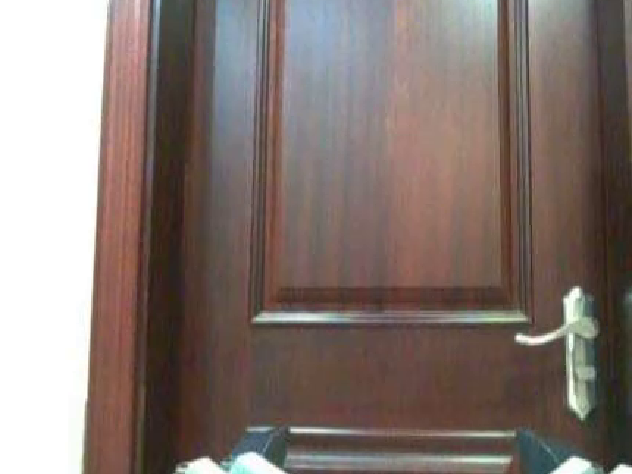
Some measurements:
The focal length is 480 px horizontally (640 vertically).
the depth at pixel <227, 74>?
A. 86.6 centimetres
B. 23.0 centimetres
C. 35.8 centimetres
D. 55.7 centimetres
A
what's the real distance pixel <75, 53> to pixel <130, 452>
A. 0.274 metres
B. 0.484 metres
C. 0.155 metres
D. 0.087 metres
B
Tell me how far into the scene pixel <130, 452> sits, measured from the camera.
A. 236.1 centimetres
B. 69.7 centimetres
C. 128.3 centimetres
B
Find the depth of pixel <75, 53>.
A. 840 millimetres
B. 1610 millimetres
A
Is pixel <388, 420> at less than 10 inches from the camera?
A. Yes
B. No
B
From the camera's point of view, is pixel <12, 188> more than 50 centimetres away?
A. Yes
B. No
A
